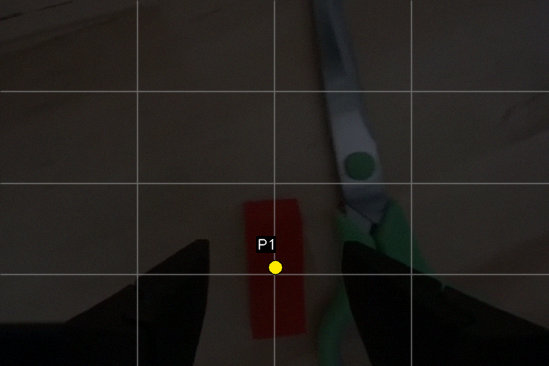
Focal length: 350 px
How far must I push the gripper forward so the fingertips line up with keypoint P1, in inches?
0.6in.
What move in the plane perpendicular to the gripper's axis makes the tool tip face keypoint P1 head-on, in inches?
Left by 0.0in, down by 0.5in.
